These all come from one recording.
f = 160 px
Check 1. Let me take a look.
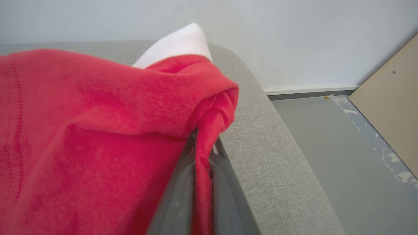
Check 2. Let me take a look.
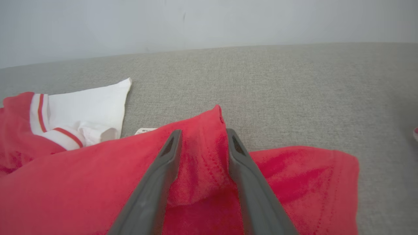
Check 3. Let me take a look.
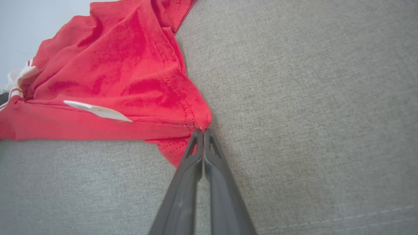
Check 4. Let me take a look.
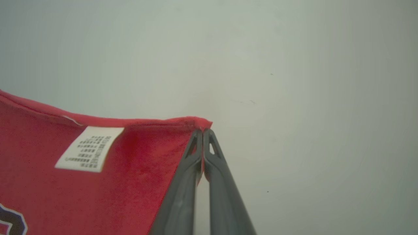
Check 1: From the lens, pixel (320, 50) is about 51.5 centimeters away.
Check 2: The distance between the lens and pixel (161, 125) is 15.2 centimeters.
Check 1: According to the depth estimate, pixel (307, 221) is 14.4 centimeters from the camera.
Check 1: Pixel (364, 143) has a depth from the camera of 67.4 centimeters.
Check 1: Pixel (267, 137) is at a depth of 19.6 centimeters.
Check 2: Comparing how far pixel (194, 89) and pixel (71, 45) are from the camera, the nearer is pixel (194, 89).
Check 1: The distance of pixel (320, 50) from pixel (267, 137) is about 51.2 centimeters.
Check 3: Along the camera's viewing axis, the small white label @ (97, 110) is 14.8 centimeters out.
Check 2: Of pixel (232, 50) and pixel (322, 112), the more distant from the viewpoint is pixel (232, 50).
